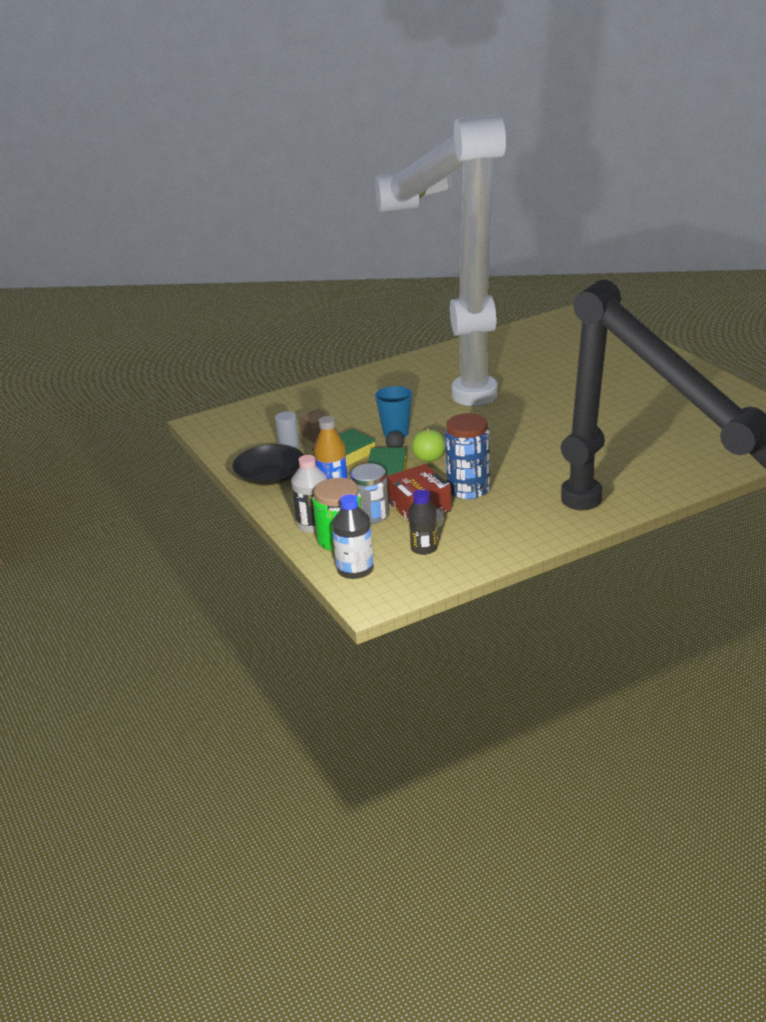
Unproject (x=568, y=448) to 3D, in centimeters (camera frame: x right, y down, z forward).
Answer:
(34.8, -11.7, 230.4)

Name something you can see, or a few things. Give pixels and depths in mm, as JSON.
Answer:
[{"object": "bottle", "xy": [352, 540], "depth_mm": 2165}, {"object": "cup", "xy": [394, 409], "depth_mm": 2595}]

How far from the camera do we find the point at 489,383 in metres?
2.766

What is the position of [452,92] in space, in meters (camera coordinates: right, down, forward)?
(0.301, -1.818, 5.316)

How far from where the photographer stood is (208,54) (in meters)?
5.325

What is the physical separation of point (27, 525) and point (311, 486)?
2094mm

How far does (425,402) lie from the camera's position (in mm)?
2783

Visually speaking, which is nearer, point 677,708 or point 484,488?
point 484,488

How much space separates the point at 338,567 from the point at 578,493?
49.3cm

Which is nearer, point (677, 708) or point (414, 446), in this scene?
point (414, 446)

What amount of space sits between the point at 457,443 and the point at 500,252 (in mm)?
3521

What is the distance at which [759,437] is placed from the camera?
201.0 centimetres

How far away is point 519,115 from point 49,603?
9.990 feet

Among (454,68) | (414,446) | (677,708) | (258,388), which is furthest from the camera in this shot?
(454,68)

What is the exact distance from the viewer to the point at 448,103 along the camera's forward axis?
5342 millimetres

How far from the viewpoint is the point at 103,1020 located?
246.3 centimetres

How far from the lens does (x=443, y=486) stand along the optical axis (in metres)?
2.344

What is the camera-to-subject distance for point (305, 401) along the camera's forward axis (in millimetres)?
2825
